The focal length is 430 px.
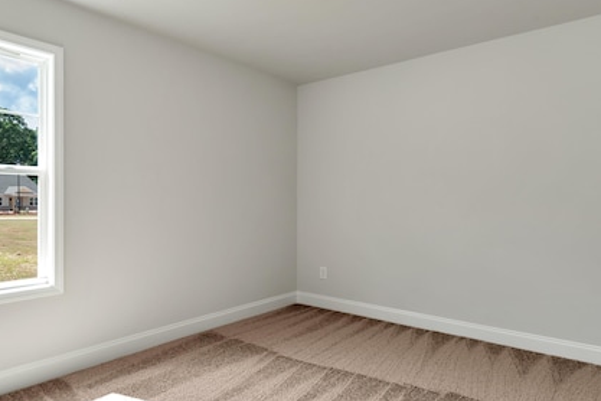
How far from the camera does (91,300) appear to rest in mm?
2954

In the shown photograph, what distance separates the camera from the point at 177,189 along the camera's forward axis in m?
3.59

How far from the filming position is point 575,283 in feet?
10.9

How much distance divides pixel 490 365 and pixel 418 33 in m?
2.57

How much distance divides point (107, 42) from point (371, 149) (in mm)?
2562

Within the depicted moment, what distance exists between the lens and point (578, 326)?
3313mm

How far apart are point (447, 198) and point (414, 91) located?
1040mm

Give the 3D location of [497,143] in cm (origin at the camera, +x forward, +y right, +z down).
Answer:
(367, 162, -47)

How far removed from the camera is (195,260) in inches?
148

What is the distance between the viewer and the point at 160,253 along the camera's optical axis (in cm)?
345

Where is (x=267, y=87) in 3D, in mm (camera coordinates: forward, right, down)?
(4508, -361, -1188)

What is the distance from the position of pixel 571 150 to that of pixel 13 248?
4.00 meters

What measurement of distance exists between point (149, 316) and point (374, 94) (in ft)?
9.65

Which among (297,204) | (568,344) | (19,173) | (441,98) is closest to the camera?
(19,173)

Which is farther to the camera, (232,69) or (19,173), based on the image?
(232,69)

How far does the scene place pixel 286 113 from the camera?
4.75 meters

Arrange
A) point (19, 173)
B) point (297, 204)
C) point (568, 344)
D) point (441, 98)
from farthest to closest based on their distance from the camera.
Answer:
point (297, 204) > point (441, 98) > point (568, 344) > point (19, 173)

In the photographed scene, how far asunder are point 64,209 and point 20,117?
66 cm

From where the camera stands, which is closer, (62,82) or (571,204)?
(62,82)

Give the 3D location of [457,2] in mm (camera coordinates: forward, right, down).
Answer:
(2971, 1044, -1329)

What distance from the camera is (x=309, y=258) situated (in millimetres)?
4844

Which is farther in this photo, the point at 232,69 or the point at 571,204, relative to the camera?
the point at 232,69

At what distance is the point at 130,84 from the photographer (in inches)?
127
